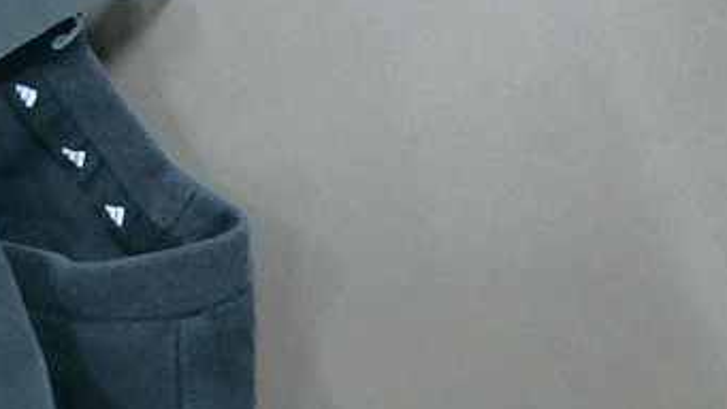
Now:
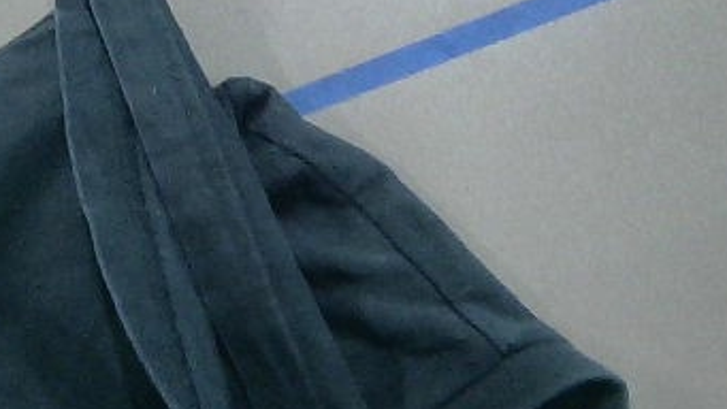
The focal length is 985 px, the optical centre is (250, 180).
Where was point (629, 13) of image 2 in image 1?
out of view
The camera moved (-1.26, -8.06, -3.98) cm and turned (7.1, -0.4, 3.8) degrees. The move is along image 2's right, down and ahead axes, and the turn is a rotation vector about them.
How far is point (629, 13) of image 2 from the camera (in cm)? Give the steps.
Same point in image 1: out of view, so can't triangulate
Depth ≈ 30.7 cm
